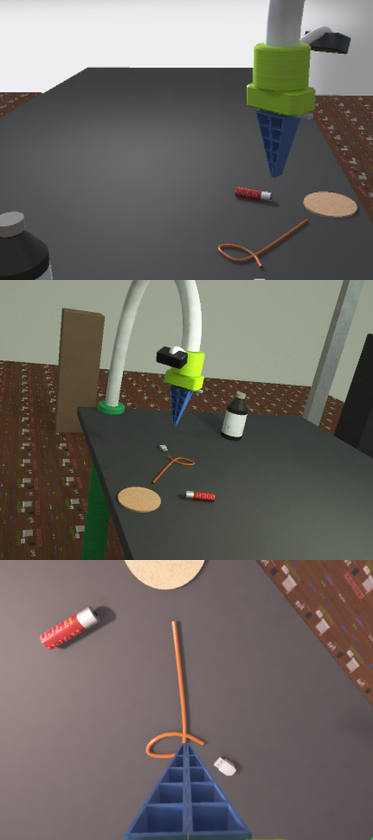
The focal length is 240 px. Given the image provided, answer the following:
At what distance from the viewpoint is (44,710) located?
0.297 meters

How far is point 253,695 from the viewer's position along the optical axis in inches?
11.76

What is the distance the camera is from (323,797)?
347 mm

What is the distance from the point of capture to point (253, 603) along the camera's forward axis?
267 mm

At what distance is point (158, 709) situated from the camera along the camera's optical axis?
30.1cm

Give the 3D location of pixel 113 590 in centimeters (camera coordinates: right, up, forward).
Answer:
(-8.1, 12.1, 25.9)

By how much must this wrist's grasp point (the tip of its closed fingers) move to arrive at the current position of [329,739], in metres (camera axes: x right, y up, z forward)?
(0.195, -0.013, 0.134)

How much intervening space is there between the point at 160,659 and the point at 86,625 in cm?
8.7

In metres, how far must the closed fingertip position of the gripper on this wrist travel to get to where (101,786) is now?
0.206

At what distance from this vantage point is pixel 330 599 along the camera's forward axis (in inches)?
43.25

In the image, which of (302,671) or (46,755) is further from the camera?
(46,755)

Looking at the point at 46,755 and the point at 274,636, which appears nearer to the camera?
the point at 274,636

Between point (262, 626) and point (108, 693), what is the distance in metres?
0.201

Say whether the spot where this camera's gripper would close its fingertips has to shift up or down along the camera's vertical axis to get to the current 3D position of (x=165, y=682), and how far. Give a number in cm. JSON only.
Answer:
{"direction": "up", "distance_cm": 6.3}

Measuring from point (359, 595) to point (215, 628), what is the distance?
1200 mm

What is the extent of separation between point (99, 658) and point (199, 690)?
12.6 centimetres

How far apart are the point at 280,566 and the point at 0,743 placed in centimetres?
119.2

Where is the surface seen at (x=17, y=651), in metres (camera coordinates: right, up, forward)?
(-0.197, 0.057, 0.276)

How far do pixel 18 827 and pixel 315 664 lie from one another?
0.474m

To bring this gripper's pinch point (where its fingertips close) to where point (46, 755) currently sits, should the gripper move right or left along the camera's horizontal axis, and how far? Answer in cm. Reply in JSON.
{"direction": "left", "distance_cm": 18.7}

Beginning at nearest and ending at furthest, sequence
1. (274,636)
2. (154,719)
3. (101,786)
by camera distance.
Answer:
(274,636)
(154,719)
(101,786)

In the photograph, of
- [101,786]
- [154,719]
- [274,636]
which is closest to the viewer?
[274,636]

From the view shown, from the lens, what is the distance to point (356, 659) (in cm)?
118.5

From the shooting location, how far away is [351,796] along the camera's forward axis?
348 millimetres

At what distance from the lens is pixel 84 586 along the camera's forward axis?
25.7 cm

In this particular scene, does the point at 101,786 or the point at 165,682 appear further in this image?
the point at 101,786

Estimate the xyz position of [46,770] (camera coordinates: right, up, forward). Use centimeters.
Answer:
(-19.1, -9.6, 32.3)
